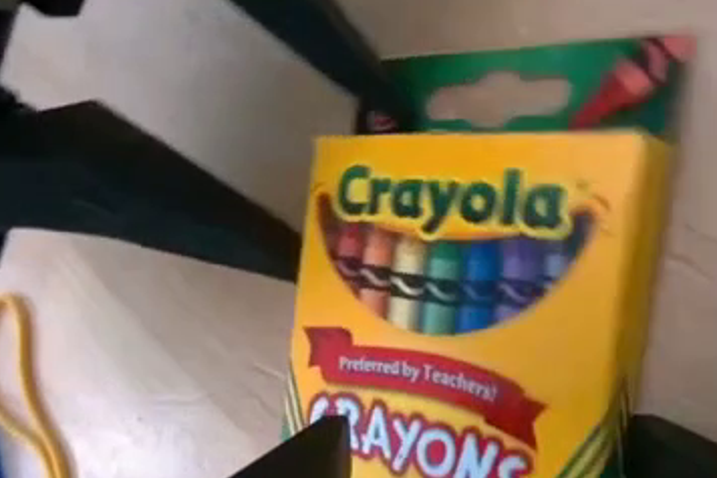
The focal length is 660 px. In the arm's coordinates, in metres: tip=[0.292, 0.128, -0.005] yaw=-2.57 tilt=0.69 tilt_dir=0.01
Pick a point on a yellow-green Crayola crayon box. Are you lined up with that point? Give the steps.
Yellow-green Crayola crayon box: at (470, 380)
Going straight down, the gripper lands at: (509, 441)
Offset right in the picture ≈ -0.008 m
Offset up in the picture ≈ 0.010 m
Picture right, in the arm's axes = (cos(yaw), sin(yaw)) = (cos(-2.57), sin(-2.57)) = (-0.841, -0.541)
Picture up, in the arm's axes = (-sin(yaw), cos(yaw)) = (0.541, -0.841)
Move = offset right · picture right + offset up · picture up = -0.008 · (-0.841, -0.541) + 0.010 · (0.541, -0.841) = (0.012, -0.004) m
Goal = tip + move = (0.292, 0.128) + (0.012, -0.004) = (0.304, 0.124) m
Length of the move = √(0.012² + (-0.004)²) = 0.013 m
Lined up (within 0.02 m)? 0.013 < 0.02, so yes
